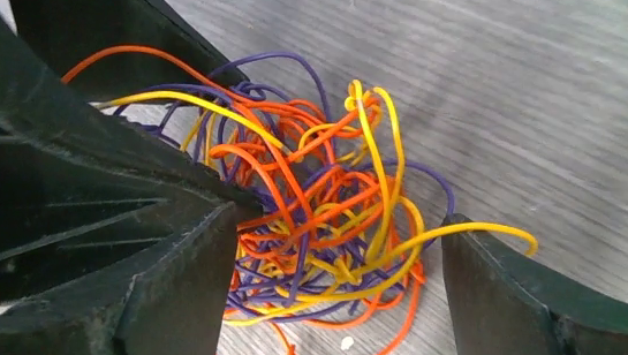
Operator: Is point <76, 173> set back farther from the camera than point <191, 199>? Write 1 for yes and 0 for no.
Robot: 0
Operator: Find the depth of point <88, 84>. (Unit: mm)
Robot: 179
Operator: Figure out the depth difference between point <130, 25> and the closer point <88, 219>
(Unit: mm)
Robot: 30
Operator: Camera distance of point <324, 116>? (Unit: mm)
Robot: 195
Operator: What distance is point <420, 137> from the camera at? (Unit: mm)
Robot: 177
Operator: how far between point <88, 219> and point <88, 84>
(Unit: mm)
Robot: 65
